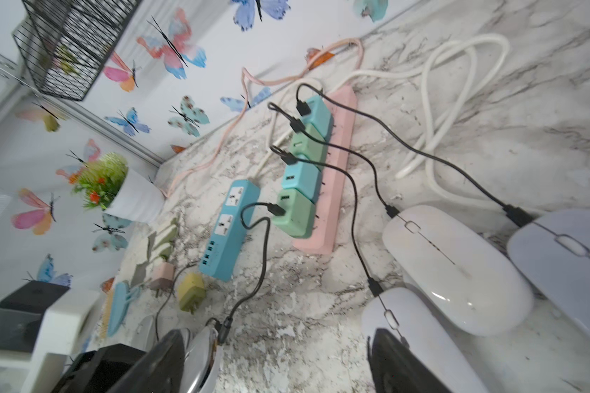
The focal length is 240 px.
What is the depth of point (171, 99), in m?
0.644
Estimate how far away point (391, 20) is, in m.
0.399
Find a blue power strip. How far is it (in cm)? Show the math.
Pixel: (227, 234)
Endpoints: (213, 277), (246, 179)
Size in pixels = √((246 − 213)² + (277 − 179)²) = 103 px
Physical size ≈ 15.5 cm
Distance from the camera = focal length × physical size / size in pixels = 240 × 15.5 / 103 = 36.1 cm
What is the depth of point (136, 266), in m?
0.610
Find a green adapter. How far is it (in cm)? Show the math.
Pixel: (294, 215)
Endpoints: (289, 235), (300, 191)
Size in pixels = √((300 − 289)² + (235 − 191)²) = 45 px
Physical size ≈ 4.7 cm
Distance from the camera = focal length × physical size / size in pixels = 240 × 4.7 / 45 = 25.1 cm
